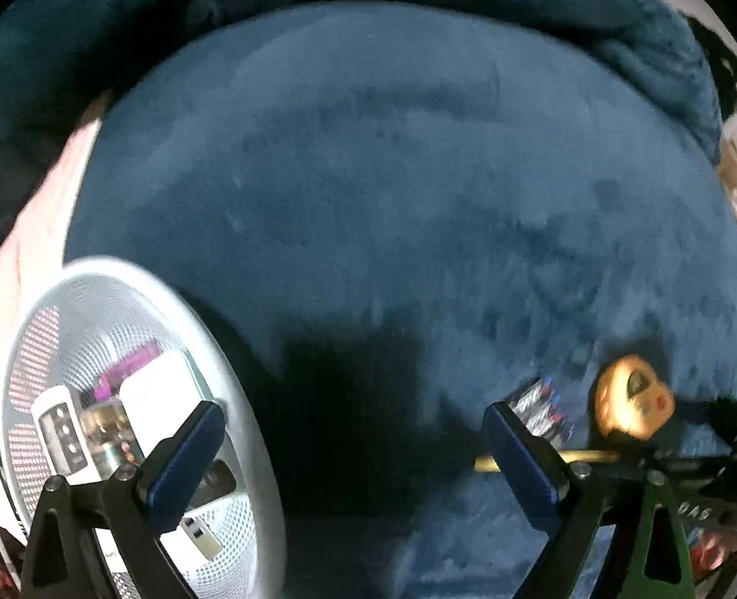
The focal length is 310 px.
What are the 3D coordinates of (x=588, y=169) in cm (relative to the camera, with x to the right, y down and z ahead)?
(21.6, -13.0, 23.1)

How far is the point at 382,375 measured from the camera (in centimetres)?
18.1

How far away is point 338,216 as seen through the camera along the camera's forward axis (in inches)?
8.22

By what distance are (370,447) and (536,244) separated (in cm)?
18.4

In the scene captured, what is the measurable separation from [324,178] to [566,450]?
0.263 metres

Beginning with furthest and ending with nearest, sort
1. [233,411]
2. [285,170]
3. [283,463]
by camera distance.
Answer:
[285,170] > [283,463] > [233,411]

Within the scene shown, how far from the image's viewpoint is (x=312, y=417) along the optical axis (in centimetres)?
17.3

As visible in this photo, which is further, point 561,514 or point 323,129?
point 323,129

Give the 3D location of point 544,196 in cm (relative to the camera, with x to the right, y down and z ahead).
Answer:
(14.7, -8.7, 22.0)

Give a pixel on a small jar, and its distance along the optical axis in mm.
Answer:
[111,430], 134 mm

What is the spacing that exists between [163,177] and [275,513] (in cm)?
27.8

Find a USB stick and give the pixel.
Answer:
[199, 536]

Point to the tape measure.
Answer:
(632, 399)

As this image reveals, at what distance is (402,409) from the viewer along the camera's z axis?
0.176 metres

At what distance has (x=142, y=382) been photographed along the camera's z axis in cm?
15.1

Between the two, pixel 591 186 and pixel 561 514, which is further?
pixel 591 186

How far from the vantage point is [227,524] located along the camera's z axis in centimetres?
14.1

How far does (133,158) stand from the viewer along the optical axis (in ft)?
0.771

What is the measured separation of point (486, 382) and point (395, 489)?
0.087 metres

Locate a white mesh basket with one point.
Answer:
(230,382)

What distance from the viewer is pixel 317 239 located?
204 mm

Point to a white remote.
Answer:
(60, 435)

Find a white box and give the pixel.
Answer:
(161, 394)
